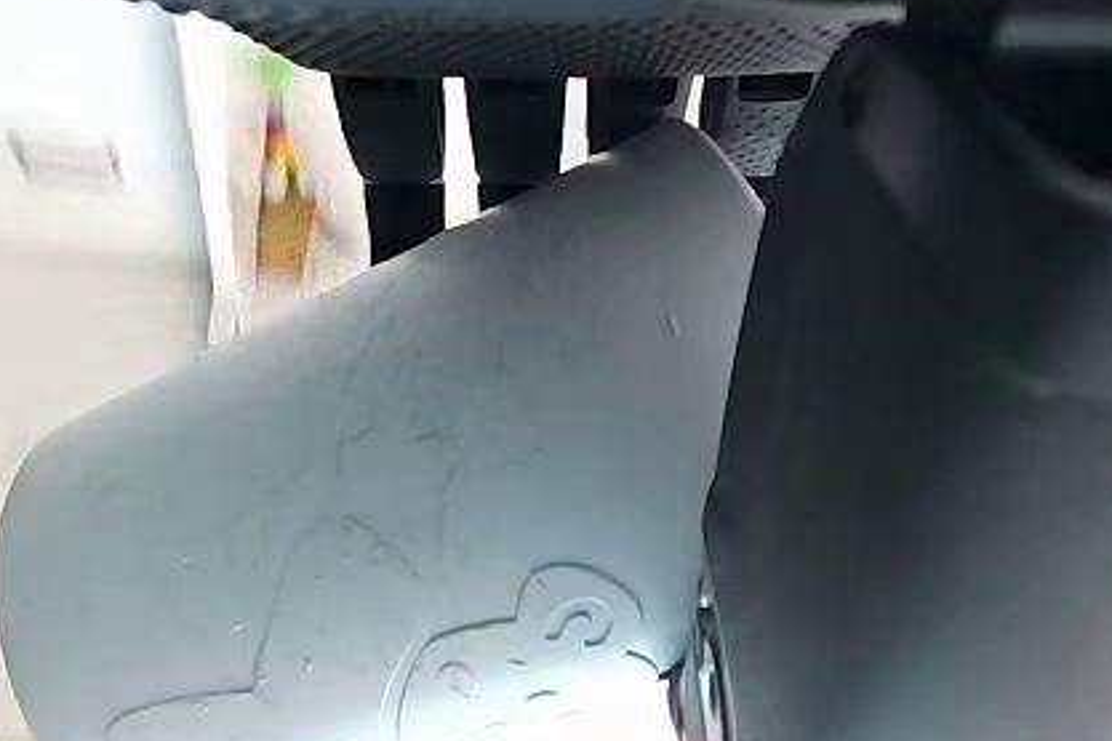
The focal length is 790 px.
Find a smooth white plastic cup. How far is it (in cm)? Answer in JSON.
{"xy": [404, 523], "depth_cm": 8.1}
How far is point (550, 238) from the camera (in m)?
0.090
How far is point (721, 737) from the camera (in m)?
0.072
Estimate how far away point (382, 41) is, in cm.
7.5
